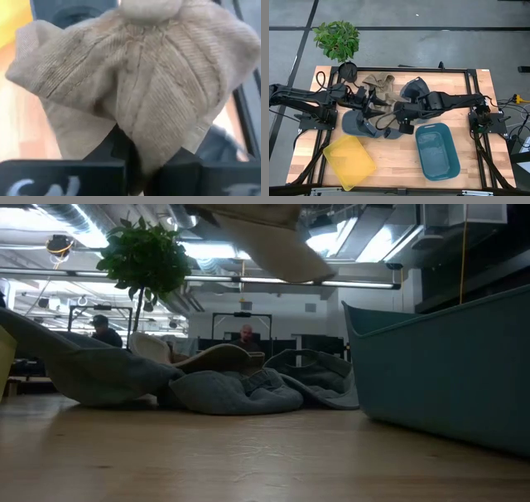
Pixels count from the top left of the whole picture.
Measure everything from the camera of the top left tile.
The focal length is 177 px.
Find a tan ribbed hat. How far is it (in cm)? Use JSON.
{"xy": [144, 71], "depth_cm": 7.6}
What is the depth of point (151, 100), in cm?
7.4
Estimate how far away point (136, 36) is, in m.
0.077
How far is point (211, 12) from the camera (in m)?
0.076
